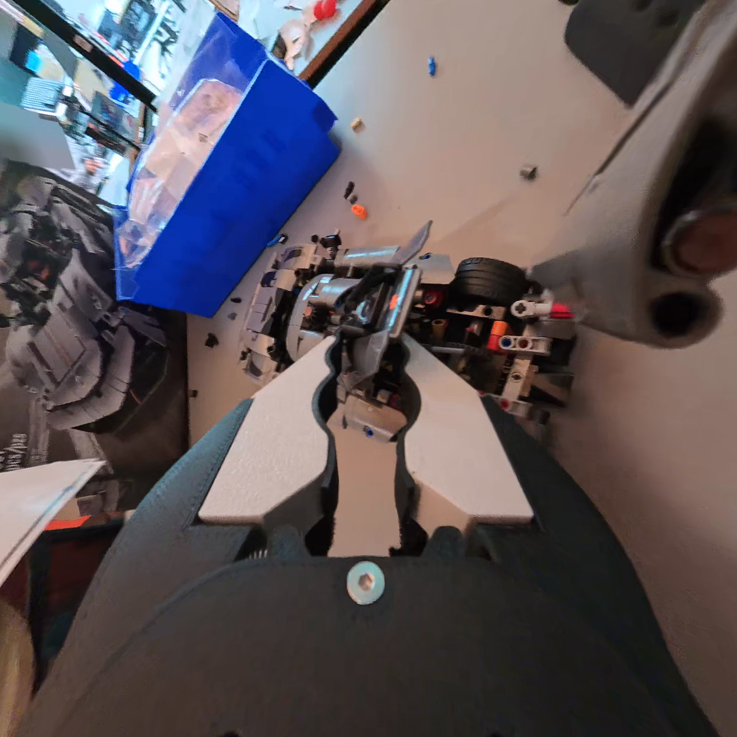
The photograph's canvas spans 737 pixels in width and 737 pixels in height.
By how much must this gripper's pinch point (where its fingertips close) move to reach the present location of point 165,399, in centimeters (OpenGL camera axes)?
(-25.9, -5.5, -24.3)

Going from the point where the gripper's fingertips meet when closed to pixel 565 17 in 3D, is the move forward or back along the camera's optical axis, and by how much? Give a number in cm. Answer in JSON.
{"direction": "forward", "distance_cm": 6.8}

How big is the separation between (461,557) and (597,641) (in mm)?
20

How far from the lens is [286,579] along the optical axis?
0.050 meters

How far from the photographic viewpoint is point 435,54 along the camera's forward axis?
0.286 metres

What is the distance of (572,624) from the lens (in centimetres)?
4.5

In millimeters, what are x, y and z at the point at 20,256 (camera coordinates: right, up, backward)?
(-372, 120, -331)

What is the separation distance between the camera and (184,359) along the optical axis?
43.8 centimetres

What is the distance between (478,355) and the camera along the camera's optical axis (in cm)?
16.2

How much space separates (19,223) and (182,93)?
0.237 metres

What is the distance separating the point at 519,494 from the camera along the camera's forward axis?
6.7cm

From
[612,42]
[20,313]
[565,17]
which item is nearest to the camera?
[612,42]

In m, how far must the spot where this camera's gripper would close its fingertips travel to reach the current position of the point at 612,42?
0.230

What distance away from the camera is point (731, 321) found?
142 mm

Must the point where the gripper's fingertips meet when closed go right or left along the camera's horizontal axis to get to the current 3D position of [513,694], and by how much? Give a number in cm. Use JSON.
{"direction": "right", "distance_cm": 1.8}

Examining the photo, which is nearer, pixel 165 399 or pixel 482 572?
pixel 482 572

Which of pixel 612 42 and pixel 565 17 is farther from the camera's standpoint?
pixel 565 17

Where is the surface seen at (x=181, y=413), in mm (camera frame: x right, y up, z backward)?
(-244, -58, -403)

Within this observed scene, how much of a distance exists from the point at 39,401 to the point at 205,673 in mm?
392

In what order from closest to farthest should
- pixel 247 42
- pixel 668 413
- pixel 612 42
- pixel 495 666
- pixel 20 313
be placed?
pixel 495 666, pixel 668 413, pixel 612 42, pixel 20 313, pixel 247 42

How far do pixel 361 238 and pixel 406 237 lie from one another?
0.168 ft

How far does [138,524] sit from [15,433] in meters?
0.348

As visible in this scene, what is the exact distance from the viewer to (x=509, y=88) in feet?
0.767

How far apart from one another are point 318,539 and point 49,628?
1092 millimetres

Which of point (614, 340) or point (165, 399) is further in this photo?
point (165, 399)

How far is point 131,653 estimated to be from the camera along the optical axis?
0.042 meters

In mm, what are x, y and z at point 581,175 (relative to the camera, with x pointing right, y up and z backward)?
(132, 120, -192)
